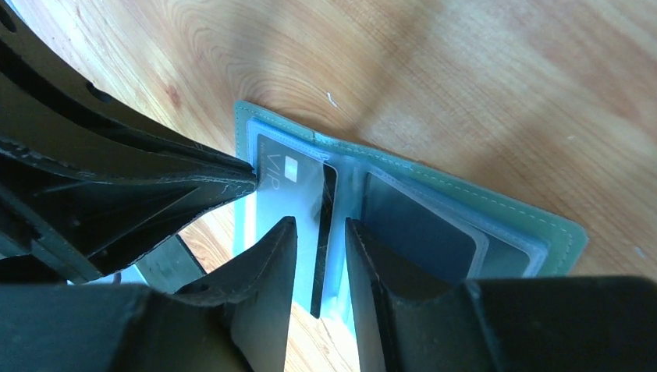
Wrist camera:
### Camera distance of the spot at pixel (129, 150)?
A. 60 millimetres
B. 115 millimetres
B

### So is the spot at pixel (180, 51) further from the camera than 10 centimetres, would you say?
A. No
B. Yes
B

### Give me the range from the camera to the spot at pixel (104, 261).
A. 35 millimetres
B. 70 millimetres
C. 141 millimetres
C

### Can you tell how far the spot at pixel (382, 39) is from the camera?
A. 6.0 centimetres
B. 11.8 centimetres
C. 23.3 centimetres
B

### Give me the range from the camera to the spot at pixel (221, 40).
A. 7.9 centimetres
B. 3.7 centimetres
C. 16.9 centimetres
C

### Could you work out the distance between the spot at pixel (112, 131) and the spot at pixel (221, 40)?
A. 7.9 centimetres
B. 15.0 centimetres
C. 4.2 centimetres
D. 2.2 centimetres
A

